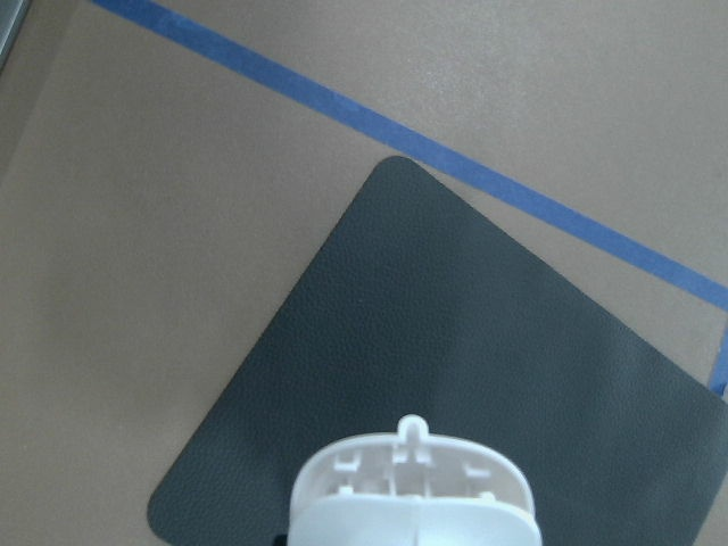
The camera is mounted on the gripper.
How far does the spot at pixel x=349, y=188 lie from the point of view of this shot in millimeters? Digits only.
197
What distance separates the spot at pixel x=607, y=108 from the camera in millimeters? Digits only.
222
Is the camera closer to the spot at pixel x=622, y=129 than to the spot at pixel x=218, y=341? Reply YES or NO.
NO.
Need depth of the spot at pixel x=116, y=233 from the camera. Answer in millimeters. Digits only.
179
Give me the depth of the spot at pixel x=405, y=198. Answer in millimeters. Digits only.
201
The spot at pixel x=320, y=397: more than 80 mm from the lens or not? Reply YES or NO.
YES.
